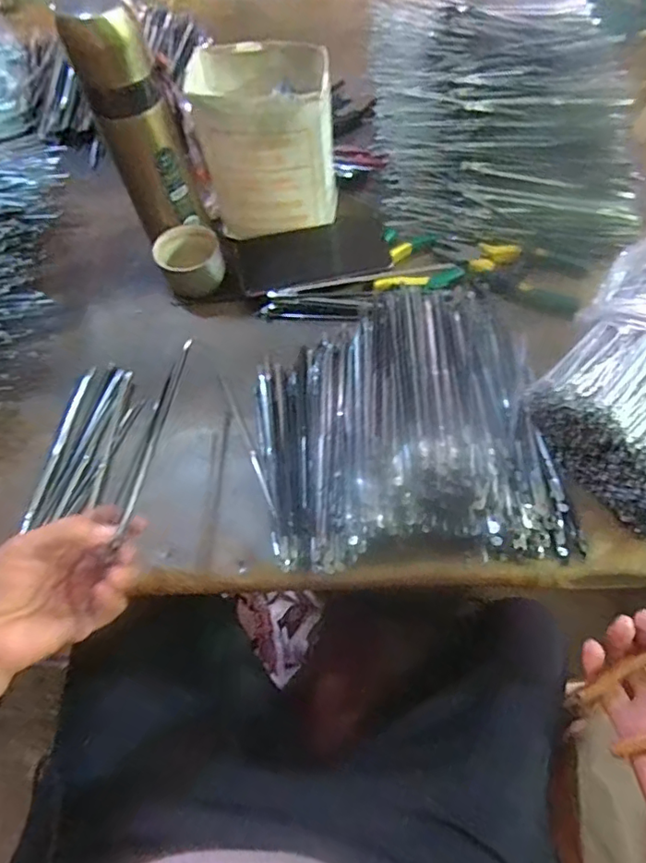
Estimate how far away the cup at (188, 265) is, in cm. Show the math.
Endpoints: (188, 222), (188, 299)
Real span ≈ 7.8 cm
Apparent span = 299 - 222 = 77 px
Focal length ≈ 550 px
Depth = focal length * real span / apparent span = 550 * 7.8 / 77 = 55.7 cm
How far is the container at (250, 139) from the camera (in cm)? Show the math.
Endpoints: (256, 41), (256, 238)
Real span ≈ 19.5 cm
Apparent span = 238 - 41 = 197 px
Depth = focal length * real span / apparent span = 550 * 19.5 / 197 = 54.4 cm
